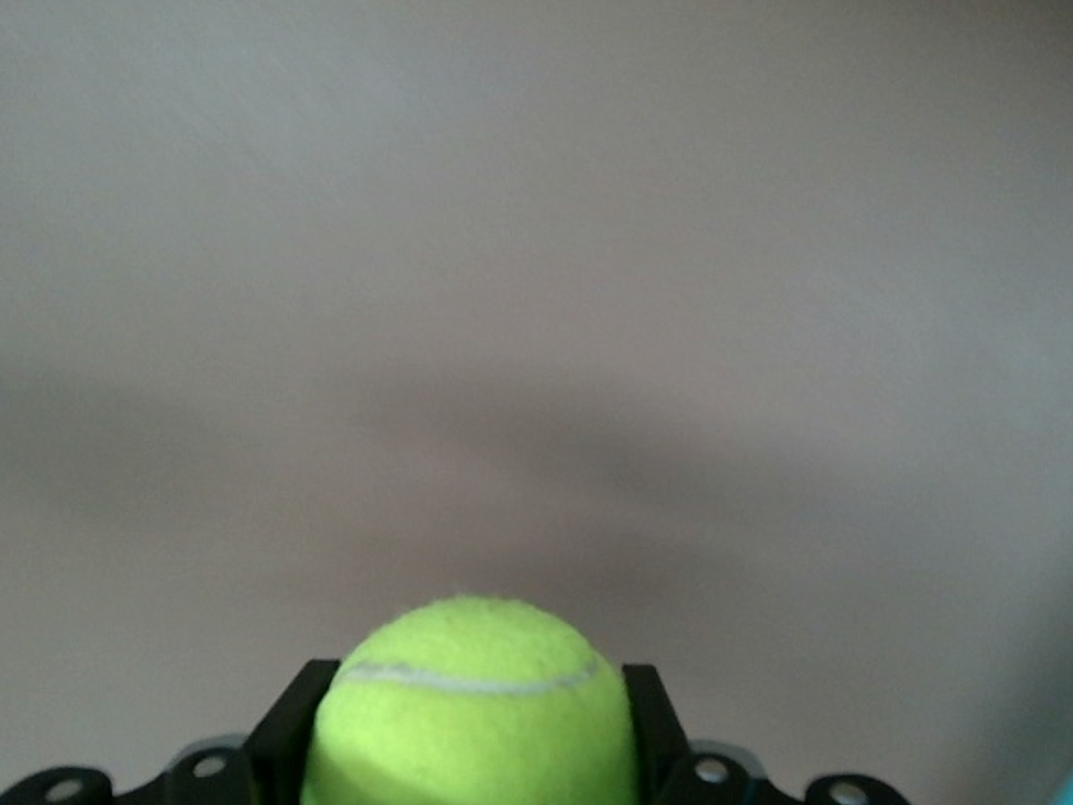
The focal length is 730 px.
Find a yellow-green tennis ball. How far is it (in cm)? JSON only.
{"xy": [473, 748], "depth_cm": 11.5}
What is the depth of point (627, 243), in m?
0.298
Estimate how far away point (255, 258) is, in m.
0.290
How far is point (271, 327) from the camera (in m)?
0.297
